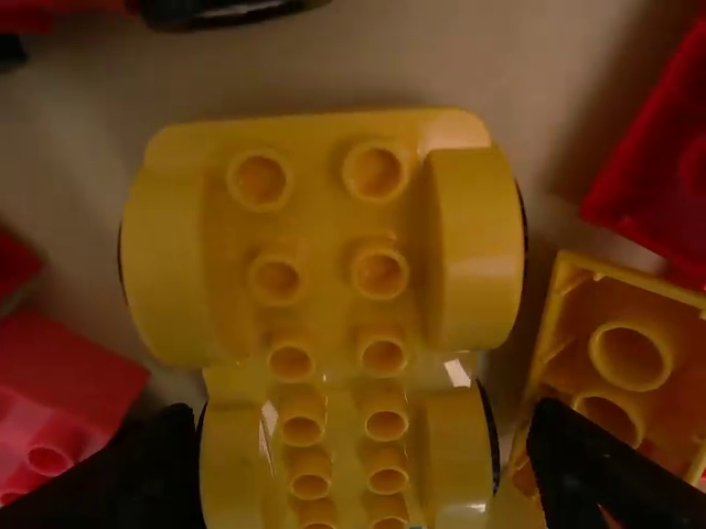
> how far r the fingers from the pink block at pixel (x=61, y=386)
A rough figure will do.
6 cm.
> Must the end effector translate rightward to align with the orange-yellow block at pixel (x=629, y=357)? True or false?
True.
